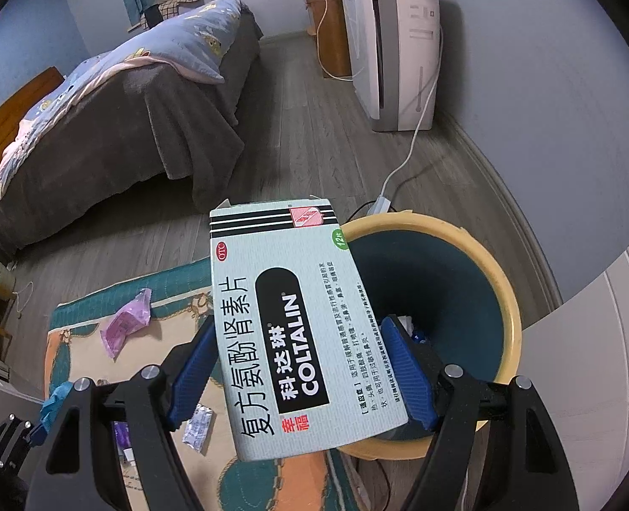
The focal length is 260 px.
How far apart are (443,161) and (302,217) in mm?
768

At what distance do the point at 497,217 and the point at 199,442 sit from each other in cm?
79.1

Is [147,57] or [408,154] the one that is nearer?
[147,57]

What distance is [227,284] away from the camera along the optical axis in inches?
4.38

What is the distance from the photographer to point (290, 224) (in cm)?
13.5

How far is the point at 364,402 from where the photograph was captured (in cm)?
8.8

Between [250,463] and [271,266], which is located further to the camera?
[250,463]

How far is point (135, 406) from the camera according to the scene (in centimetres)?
5.1

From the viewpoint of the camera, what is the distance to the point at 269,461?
18.9cm

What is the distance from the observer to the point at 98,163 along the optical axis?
0.559m

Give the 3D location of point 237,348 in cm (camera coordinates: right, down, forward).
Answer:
(-3.0, 3.7, 9.6)

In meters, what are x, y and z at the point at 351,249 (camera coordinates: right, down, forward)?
(0.043, -0.007, 0.299)

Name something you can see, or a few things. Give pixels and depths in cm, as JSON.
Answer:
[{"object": "trash bin", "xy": [500, 274], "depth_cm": 23.6}, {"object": "medicine box", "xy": [296, 325], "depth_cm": 10.5}]

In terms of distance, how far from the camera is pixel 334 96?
1037mm

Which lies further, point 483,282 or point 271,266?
point 483,282

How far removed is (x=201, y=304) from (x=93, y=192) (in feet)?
2.532

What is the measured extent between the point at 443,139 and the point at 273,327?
3.103 feet

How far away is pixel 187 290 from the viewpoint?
0.987 ft
